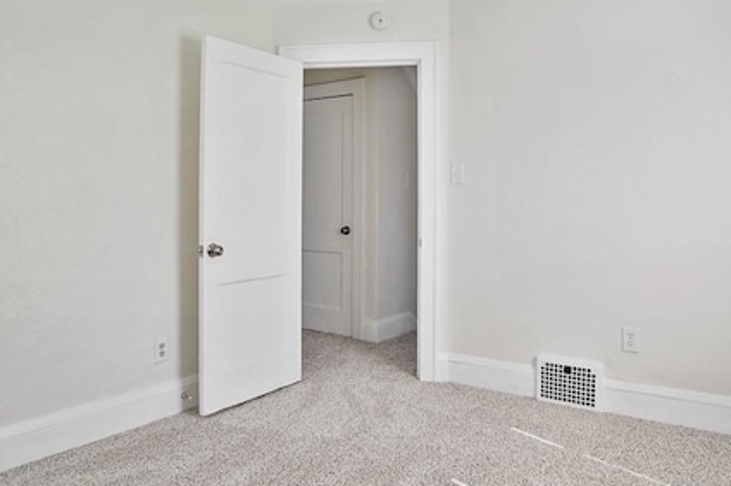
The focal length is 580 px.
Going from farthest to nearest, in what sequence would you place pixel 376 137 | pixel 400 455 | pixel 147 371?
pixel 376 137 → pixel 147 371 → pixel 400 455

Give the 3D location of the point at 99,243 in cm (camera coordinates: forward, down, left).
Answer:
(273, 0, 124)

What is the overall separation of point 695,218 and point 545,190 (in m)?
0.75

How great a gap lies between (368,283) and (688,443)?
8.22ft

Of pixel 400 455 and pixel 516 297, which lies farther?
pixel 516 297

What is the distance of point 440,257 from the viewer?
141 inches

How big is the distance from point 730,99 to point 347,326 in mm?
3139

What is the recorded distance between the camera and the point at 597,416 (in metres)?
2.99

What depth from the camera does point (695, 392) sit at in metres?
2.82

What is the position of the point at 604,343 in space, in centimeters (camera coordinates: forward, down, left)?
(307, 52, -125)

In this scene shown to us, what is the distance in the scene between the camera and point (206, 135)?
2.94 meters

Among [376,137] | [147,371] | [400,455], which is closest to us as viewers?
[400,455]

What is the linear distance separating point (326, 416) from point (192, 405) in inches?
29.7

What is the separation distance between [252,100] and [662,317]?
2.41 m

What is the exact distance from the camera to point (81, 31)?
2593 millimetres

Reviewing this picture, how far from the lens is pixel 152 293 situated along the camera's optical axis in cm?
300

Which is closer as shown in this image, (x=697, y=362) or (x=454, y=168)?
(x=697, y=362)

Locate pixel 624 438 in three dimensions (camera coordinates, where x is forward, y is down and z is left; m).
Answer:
(2.71, 0.88, -1.18)

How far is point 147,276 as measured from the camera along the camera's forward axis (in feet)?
9.74

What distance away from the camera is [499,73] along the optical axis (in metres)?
3.31

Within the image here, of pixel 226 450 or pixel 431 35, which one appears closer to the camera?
pixel 226 450

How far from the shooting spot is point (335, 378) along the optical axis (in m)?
3.66

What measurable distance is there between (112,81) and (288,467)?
192cm
